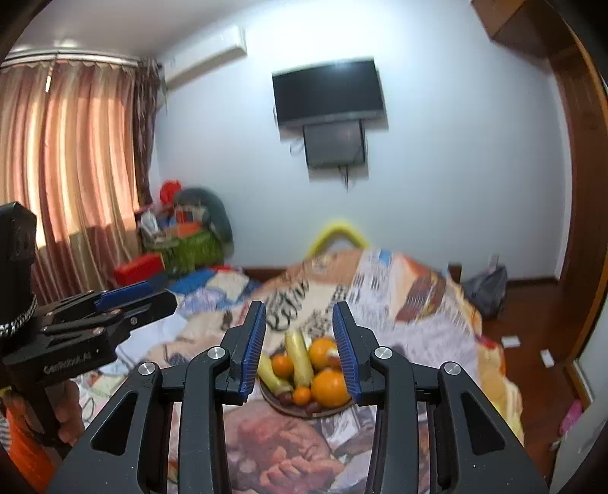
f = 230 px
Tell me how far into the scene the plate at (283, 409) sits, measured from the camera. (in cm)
30.8 cm
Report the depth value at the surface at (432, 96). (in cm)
113.5 cm
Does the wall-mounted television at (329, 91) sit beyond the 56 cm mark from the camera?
Yes
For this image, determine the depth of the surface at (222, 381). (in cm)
6.5 cm
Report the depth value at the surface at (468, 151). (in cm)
118.7 cm
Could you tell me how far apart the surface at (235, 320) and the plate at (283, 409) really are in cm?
31.9 cm
